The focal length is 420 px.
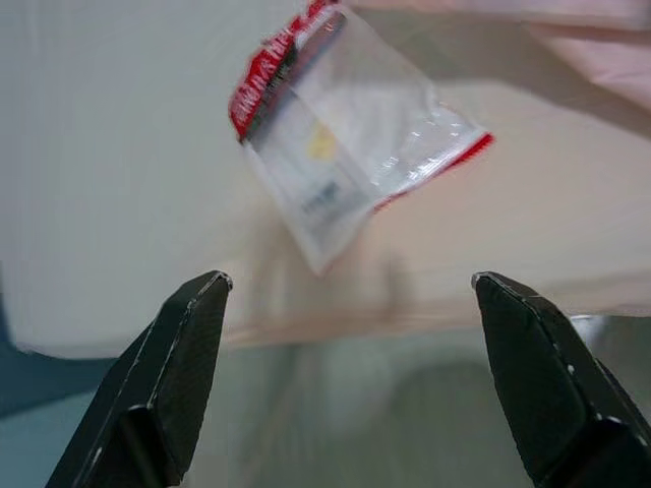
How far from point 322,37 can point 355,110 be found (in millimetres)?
61

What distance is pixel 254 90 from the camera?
12.51 inches

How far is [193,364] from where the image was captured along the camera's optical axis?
0.083 meters

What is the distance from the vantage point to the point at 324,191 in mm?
284

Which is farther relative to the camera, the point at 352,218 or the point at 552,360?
the point at 352,218

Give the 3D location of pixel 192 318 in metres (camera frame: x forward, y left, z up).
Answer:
(0.084, 0.028, -0.015)

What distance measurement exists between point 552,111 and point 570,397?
0.655 ft

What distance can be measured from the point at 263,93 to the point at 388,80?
0.328 feet

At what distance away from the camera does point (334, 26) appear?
0.285 metres

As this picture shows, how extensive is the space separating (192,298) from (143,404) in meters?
0.026

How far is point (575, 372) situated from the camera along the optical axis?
0.071 m

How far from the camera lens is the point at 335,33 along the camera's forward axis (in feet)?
0.933

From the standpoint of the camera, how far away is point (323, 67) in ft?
0.949

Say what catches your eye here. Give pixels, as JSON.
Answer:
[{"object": "clear plastic wrapper", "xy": [346, 141]}]

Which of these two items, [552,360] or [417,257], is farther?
[417,257]

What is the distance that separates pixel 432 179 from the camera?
10.06 inches

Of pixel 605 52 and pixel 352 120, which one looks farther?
pixel 352 120

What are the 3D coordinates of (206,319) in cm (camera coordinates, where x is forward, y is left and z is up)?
(9.1, 2.7, -1.7)
